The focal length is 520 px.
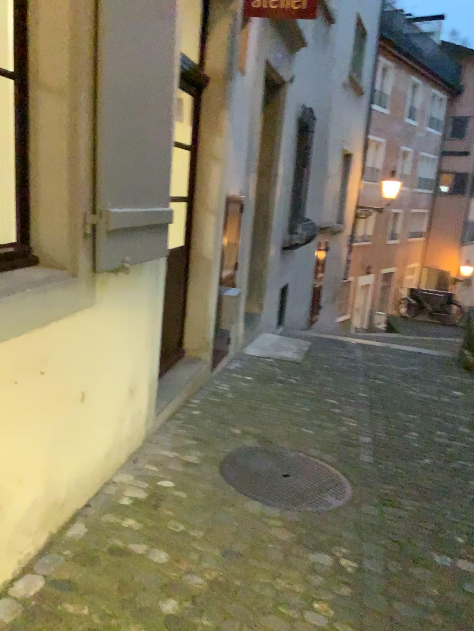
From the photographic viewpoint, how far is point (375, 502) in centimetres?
264

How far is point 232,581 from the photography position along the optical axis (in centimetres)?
188

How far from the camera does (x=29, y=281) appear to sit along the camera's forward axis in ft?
5.74

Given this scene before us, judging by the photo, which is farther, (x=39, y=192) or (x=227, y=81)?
(x=227, y=81)

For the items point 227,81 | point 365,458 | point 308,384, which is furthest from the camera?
point 308,384

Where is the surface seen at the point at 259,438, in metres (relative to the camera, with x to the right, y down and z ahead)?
(0.14, 0.81, 3.26)

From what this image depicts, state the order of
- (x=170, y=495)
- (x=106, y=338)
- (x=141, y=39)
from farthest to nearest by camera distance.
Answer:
(x=170, y=495)
(x=106, y=338)
(x=141, y=39)

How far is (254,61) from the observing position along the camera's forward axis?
4.34 metres

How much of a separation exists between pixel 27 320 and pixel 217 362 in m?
2.73

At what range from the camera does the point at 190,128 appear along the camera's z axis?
12.9ft

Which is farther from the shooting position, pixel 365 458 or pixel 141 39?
pixel 365 458

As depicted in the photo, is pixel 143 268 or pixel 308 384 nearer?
pixel 143 268

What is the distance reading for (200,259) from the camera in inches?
160

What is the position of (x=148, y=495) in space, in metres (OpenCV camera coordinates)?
(-0.40, 0.86, 2.40)

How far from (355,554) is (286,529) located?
302mm

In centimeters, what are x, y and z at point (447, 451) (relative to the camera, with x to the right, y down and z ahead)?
(141, 95, 348)

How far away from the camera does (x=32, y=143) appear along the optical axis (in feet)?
6.04

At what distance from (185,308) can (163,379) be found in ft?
2.17

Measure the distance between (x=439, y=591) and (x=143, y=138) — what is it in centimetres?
210

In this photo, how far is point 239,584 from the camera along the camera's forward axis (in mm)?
1874

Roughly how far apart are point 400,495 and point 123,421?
1.49 m

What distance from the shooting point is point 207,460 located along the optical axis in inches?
113

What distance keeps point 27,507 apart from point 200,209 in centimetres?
267
